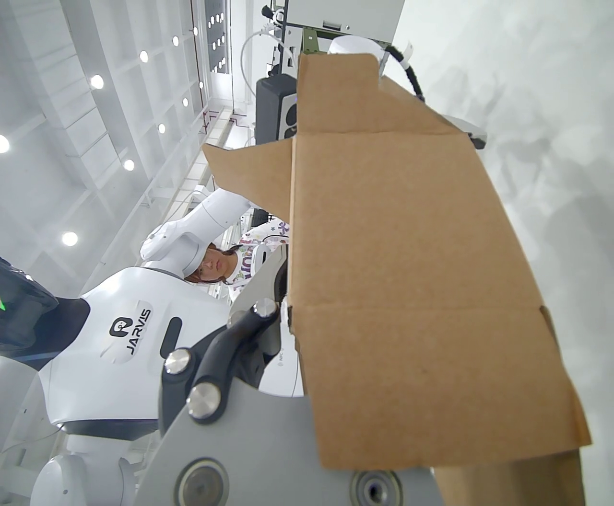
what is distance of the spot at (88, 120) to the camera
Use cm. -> 369
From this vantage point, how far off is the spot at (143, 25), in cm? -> 397
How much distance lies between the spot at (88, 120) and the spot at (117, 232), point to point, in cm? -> 202
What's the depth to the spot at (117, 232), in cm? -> 433
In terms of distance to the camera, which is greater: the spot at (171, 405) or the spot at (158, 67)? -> spot at (158, 67)
